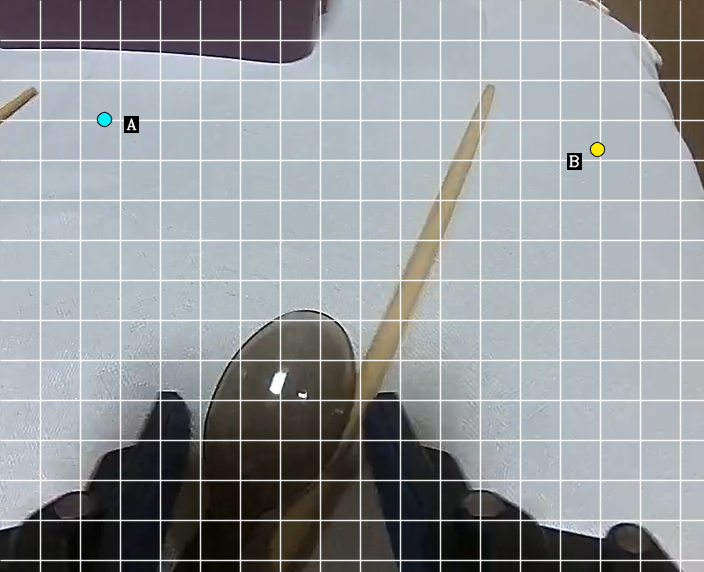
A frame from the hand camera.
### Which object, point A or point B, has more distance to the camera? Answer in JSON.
{"estimate": "point B"}

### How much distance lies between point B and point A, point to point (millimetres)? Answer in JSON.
{"estimate_mm": 215}

